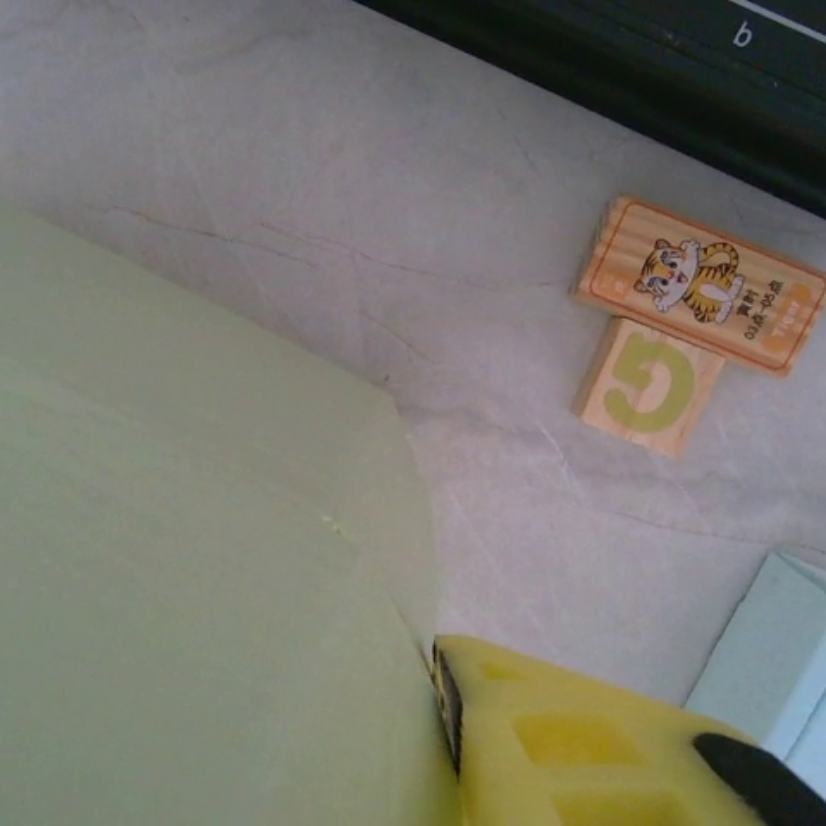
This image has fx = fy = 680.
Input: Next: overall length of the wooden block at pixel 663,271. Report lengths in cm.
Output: 6.0 centimetres
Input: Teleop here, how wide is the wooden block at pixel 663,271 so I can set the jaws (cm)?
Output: 2.8 centimetres
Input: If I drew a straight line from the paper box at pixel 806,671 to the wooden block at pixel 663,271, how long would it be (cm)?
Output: 10.6 centimetres
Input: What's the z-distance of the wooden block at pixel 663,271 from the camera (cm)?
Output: 17.8 centimetres
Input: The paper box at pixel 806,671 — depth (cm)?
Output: 16.3 centimetres
